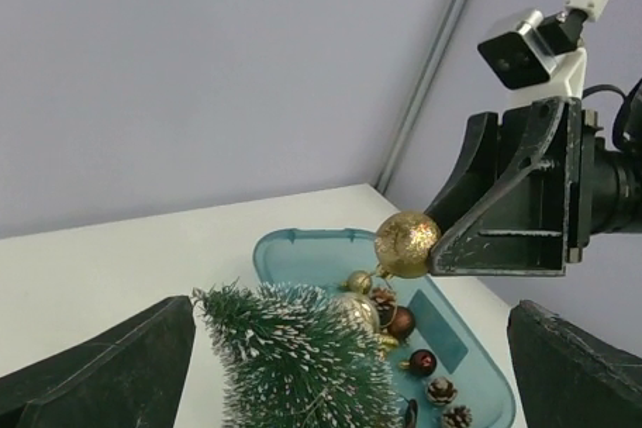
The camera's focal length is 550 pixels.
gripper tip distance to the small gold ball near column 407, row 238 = 15.2 cm
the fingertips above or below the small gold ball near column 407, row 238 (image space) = below
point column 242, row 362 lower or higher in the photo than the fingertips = lower
